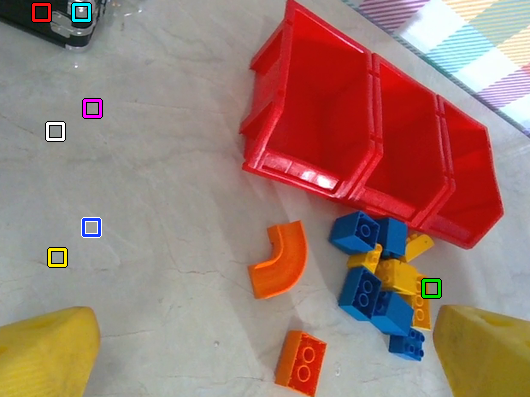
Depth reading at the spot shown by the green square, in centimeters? Around 45.0cm.
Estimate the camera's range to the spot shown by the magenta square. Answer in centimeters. Around 28.6cm.
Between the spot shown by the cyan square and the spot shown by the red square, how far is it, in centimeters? Around 3.0cm.
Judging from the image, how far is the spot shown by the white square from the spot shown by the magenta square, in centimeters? Around 3.7cm.
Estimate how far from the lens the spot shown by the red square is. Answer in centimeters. Around 24.8cm.
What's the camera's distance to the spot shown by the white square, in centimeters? Around 26.5cm.
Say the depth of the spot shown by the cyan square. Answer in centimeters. Around 24.8cm.
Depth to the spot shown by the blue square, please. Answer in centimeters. Around 25.9cm.
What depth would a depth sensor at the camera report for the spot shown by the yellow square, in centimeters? Around 24.2cm.
